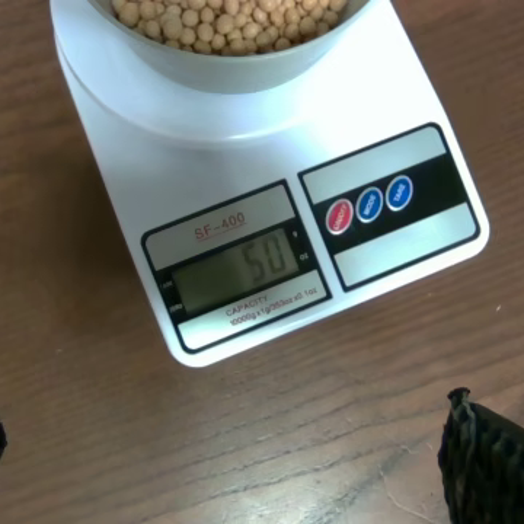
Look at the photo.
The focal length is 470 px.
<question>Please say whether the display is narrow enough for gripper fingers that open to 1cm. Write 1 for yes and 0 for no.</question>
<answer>0</answer>
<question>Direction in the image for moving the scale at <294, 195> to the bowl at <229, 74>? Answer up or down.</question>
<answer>up</answer>
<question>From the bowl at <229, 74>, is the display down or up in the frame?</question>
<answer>down</answer>
